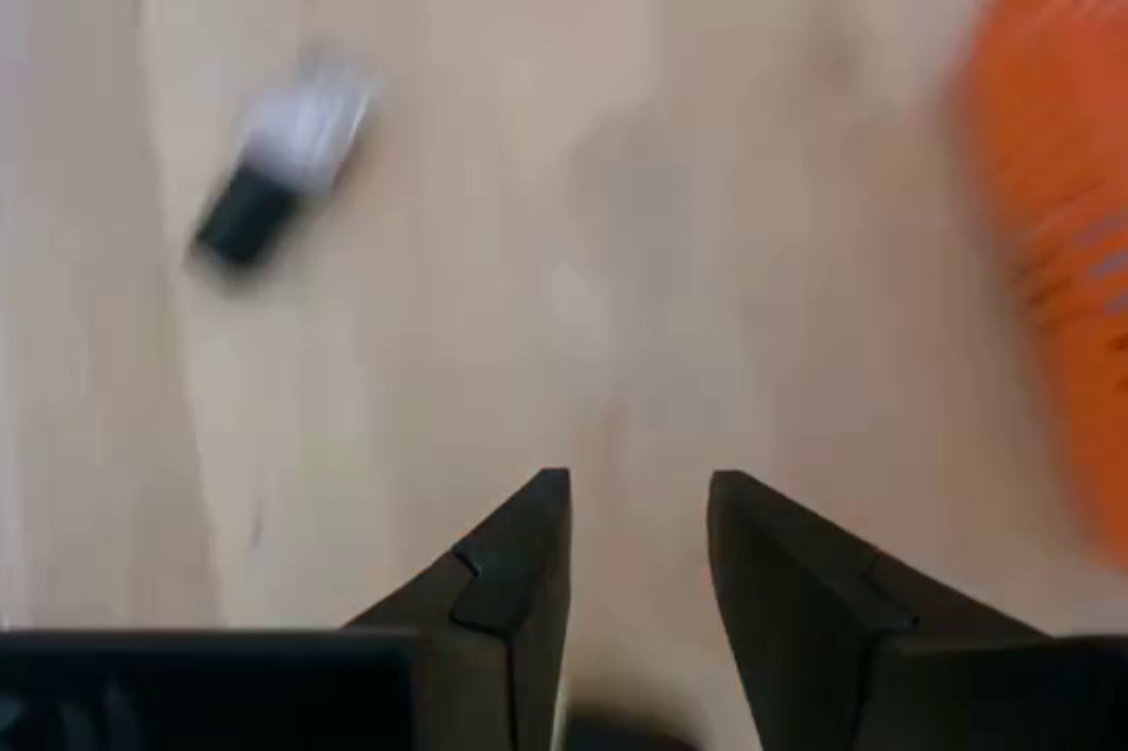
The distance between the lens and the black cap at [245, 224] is 16 cm.
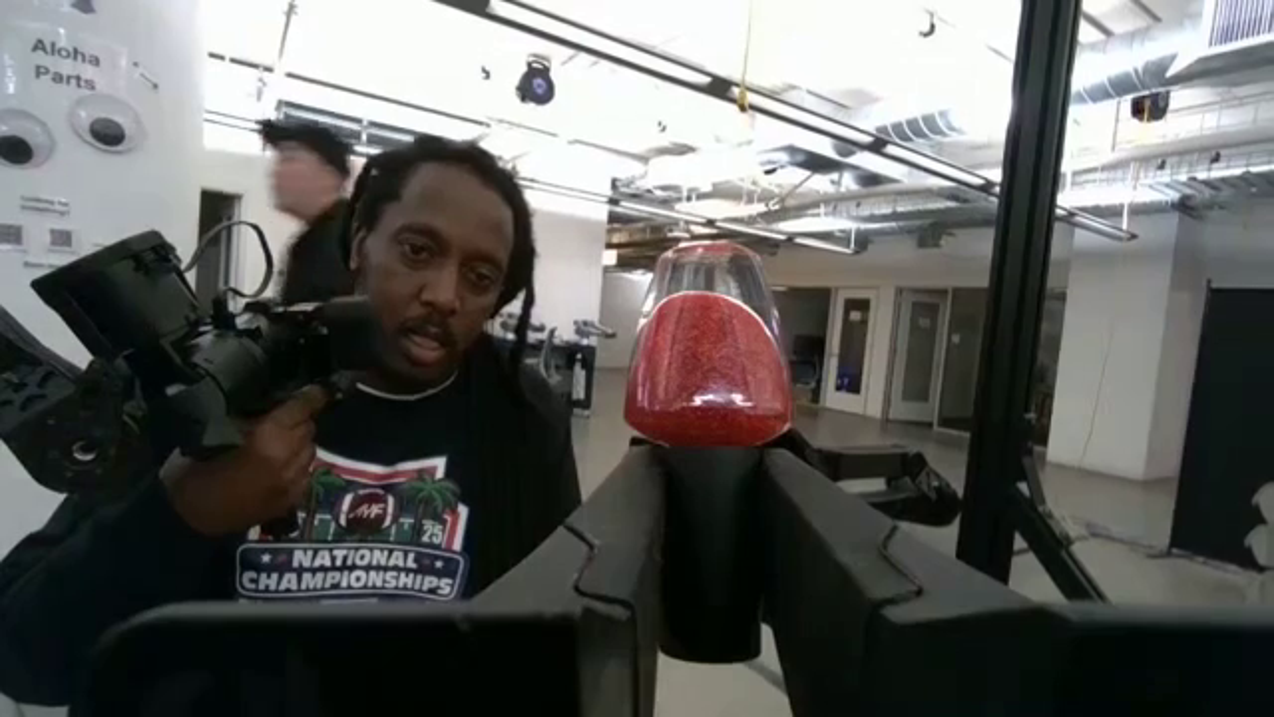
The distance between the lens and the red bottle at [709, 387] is 9 cm.
